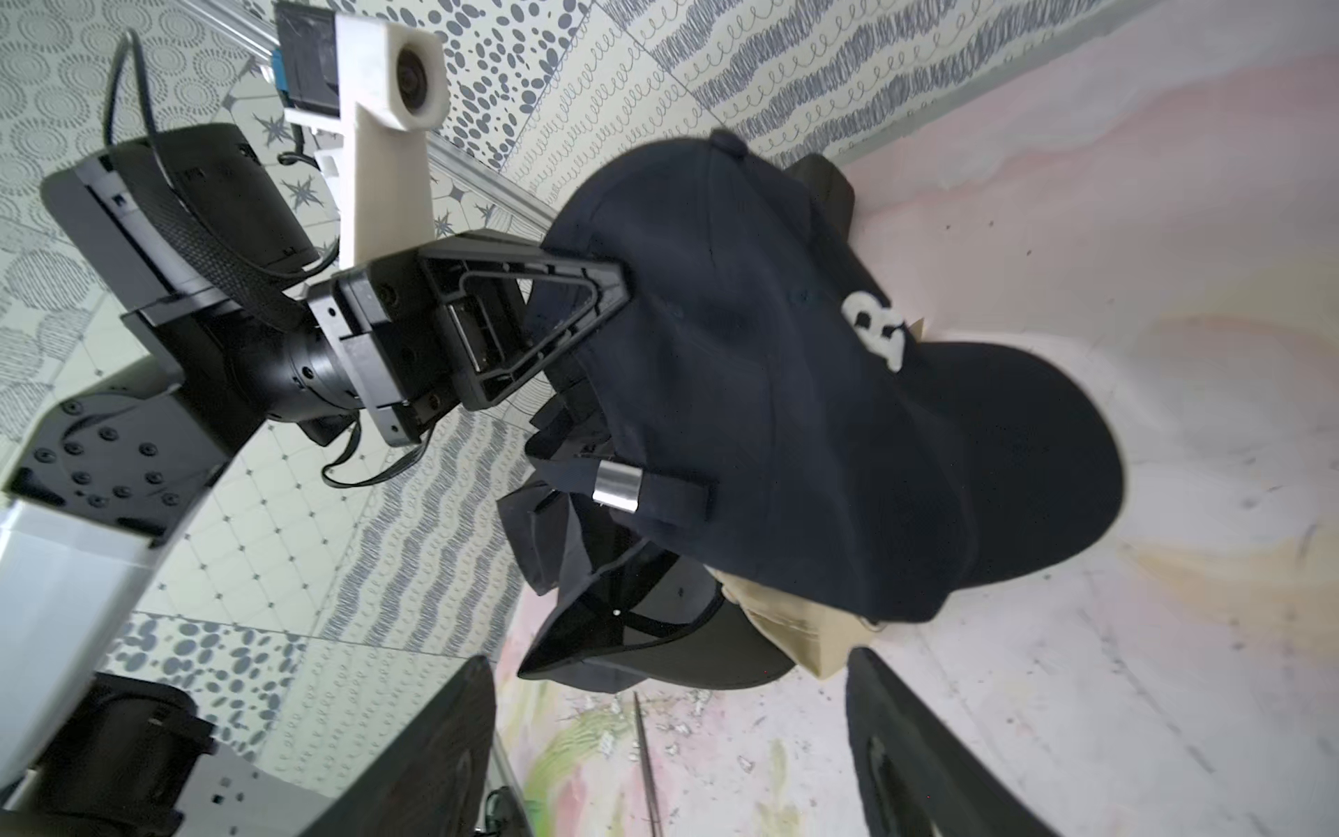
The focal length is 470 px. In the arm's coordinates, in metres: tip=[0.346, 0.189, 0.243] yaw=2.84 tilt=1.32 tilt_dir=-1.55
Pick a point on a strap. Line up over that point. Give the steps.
Strap: pixel (671, 501)
Going straight down, the gripper lands at: (1074, 764)
Error right in the image ≈ -0.043 m
Error up in the image ≈ 0.069 m
Image right, in the arm's axes = (cos(yaw), sin(yaw)) = (cos(2.84), sin(2.84)) = (-0.955, 0.297)
Image up, in the arm's axes = (-sin(yaw), cos(yaw)) = (-0.297, -0.955)
Move = error right × image right + error up × image up = -0.043 × (-0.955, 0.297) + 0.069 × (-0.297, -0.955) = (0.021, -0.079) m
Goal = tip + move = (0.346, 0.189) + (0.021, -0.079) = (0.367, 0.110) m
Length of the move = √(0.021² + (-0.079)²) = 0.082 m
Already lined up (within 0.02 m)? 0.082 ≥ 0.02, so no
